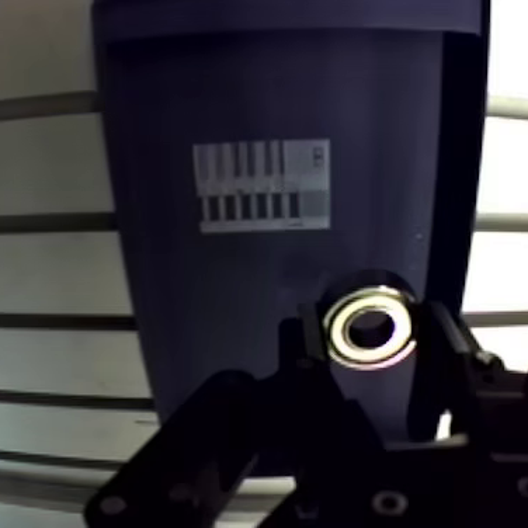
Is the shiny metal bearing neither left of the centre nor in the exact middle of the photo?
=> yes
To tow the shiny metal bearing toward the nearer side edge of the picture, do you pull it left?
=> no
